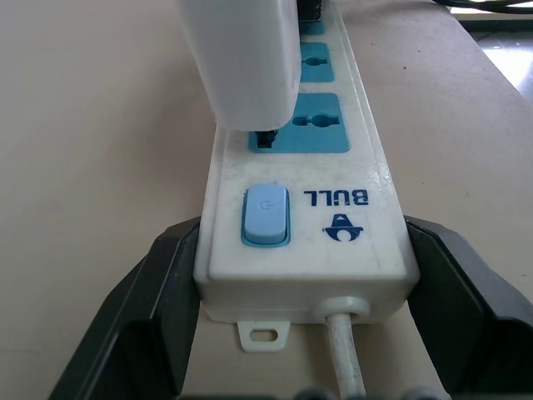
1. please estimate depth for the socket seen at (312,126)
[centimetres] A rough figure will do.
~11 centimetres
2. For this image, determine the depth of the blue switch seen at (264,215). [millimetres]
~86 millimetres
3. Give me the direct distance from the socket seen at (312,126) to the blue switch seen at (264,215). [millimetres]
~44 millimetres
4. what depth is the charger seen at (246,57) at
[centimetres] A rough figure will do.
~7 centimetres
